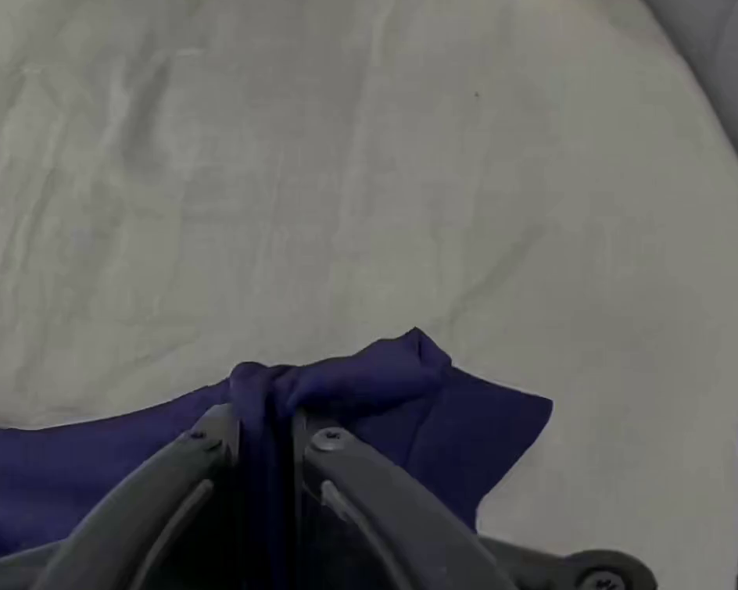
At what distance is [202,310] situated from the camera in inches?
7.96

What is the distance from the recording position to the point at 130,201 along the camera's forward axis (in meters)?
0.219

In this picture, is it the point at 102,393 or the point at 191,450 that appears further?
the point at 102,393

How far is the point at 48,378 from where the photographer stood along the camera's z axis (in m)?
0.179

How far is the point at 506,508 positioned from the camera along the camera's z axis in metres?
0.185

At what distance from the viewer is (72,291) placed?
19.6 cm

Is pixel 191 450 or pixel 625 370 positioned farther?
pixel 625 370

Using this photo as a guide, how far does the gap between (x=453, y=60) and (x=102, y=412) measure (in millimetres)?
306

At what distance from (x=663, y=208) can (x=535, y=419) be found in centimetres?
17.0

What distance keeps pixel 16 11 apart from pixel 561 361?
1.800ft

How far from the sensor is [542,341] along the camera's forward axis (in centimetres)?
21.4

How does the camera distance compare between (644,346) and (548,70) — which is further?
(548,70)

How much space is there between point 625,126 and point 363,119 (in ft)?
0.630

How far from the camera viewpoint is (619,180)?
0.257 meters

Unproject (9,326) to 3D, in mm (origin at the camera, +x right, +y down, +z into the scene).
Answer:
(-187, 25, 184)

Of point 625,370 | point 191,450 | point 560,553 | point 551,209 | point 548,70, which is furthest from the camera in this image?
point 548,70

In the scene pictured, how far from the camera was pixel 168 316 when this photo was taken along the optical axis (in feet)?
0.654

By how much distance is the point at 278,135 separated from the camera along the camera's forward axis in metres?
0.243

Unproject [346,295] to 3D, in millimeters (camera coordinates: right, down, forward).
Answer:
(-10, 0, 213)

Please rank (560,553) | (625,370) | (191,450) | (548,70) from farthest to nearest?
(548,70) > (625,370) > (560,553) > (191,450)

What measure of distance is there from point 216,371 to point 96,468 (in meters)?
0.070

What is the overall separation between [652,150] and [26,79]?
18.88 inches

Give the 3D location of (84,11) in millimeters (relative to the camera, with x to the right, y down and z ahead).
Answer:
(-248, -252, 283)
